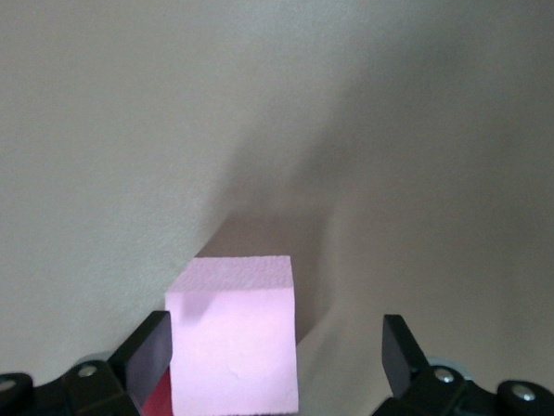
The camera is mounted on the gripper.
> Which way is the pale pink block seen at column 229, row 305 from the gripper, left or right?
left
